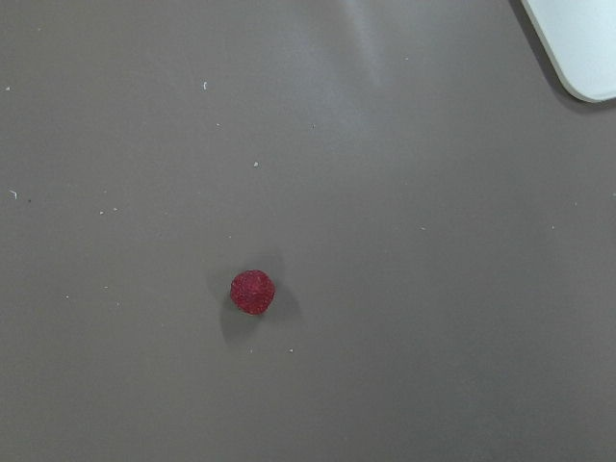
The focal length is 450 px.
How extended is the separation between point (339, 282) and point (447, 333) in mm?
97

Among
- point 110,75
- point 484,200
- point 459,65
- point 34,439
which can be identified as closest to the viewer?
point 34,439

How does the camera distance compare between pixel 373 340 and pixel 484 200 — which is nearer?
pixel 373 340

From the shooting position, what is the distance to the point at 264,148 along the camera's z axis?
0.370 metres

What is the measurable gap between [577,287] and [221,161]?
32.9 centimetres

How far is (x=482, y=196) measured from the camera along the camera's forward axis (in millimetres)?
402

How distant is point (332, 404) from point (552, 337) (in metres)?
0.200

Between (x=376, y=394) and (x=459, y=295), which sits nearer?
(x=376, y=394)

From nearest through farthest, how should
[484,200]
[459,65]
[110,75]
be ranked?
[110,75] → [484,200] → [459,65]

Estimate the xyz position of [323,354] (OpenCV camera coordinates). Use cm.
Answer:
(1.2, 9.1, 33.7)

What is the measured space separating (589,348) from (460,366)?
0.125m

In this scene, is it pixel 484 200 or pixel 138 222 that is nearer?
pixel 138 222

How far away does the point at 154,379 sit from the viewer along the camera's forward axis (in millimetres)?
308

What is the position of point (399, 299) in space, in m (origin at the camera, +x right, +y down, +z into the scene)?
(0.074, 0.053, 0.361)

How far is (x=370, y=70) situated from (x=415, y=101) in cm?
5.0

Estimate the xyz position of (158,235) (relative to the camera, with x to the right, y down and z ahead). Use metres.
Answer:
(-0.112, 0.001, 0.334)

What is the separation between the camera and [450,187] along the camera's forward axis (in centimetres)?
39.8

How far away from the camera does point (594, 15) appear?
0.493 m

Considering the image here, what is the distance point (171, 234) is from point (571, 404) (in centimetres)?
35.0

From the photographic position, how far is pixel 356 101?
40.1 cm

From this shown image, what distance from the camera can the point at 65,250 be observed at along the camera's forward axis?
12.53 inches

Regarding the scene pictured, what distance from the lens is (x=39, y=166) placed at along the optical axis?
0.330m

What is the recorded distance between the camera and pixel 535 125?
436mm
